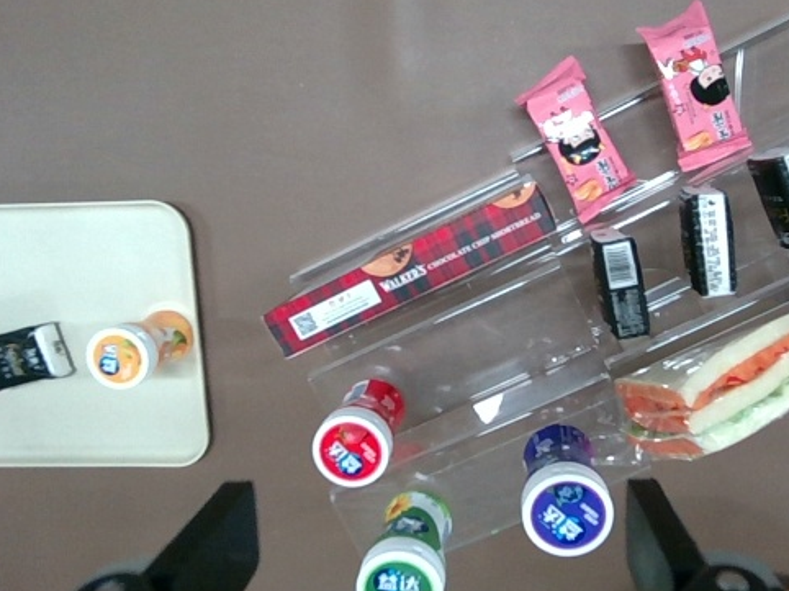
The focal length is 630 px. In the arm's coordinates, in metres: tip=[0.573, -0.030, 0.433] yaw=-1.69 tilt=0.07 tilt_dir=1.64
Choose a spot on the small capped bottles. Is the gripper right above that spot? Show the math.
Small capped bottles: at (439, 531)
Going straight down, the gripper lands at: (510, 261)
Gap right in the image ≈ -0.047 m
Gap up in the image ≈ -0.167 m
Image right, in the arm's axes = (cos(yaw), sin(yaw)) = (cos(-1.69), sin(-1.69)) = (-0.119, -0.993)
Image up, in the arm's axes = (-sin(yaw), cos(yaw)) = (0.993, -0.119)
Move = gap right * image right + gap up * image up = -0.047 * (-0.119, -0.993) + (-0.167) * (0.993, -0.119) = (-0.160, 0.067) m
Target = tip + move = (0.573, -0.030) + (-0.160, 0.067) = (0.413, 0.037) m
Length of the move = sqrt((-0.160)^2 + 0.067^2) = 0.173 m
Lined up (within 0.02 m)? 0.173 >= 0.02, so no
